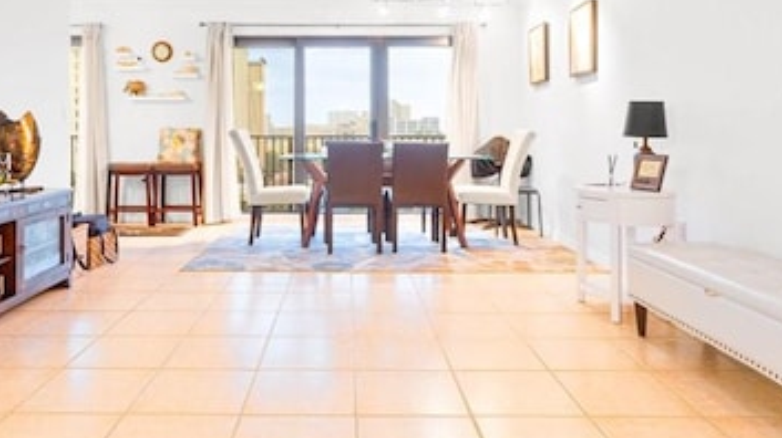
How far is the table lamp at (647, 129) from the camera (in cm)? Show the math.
Edge pixels: (645, 100), (645, 153)
True size ≈ 29.2 cm
Size in pixels = 153 − 100 = 53 px
Focal length ≈ 670 px
Depth = focal length × true size ÷ size in pixels = 670 × 29.2 ÷ 53 = 369.1 cm
